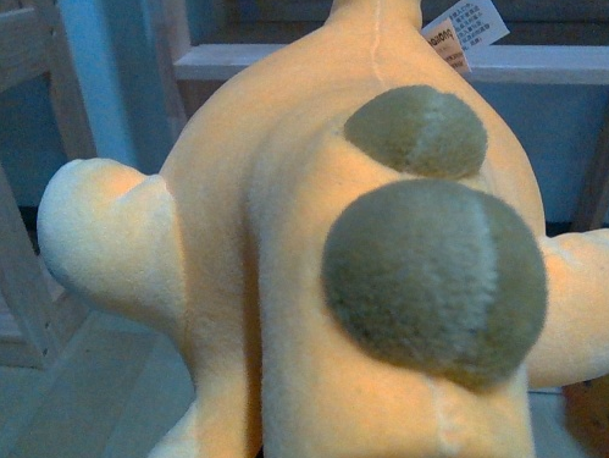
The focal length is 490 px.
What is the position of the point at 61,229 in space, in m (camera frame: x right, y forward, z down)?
(-0.065, 0.130, 0.000)

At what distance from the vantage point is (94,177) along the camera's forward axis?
13.9cm

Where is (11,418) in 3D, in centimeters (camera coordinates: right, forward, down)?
(-43.7, 72.1, 28.3)

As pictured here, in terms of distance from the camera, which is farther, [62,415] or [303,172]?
[62,415]

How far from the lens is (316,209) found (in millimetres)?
64

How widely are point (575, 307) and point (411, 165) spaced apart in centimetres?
8.7

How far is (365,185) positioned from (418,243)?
0.53 inches

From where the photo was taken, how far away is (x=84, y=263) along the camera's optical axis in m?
0.12

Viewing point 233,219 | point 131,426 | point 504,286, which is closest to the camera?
point 504,286

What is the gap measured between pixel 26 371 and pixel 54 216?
79.5cm

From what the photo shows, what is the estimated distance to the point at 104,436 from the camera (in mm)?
693

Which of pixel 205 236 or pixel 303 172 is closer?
pixel 303 172

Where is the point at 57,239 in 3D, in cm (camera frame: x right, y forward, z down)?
(-6.5, 12.9, 0.3)

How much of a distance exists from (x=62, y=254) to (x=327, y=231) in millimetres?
94

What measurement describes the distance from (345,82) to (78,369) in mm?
813

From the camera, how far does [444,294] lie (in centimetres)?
5.1

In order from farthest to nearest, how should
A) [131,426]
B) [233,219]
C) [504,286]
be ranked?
[131,426] → [233,219] → [504,286]

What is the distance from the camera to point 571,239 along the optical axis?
5.48 inches

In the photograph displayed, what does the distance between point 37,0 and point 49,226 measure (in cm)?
80.3

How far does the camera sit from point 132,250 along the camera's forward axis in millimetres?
123

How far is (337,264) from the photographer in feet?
0.19

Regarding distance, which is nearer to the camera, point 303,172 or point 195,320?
point 303,172

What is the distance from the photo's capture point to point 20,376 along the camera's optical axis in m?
0.78
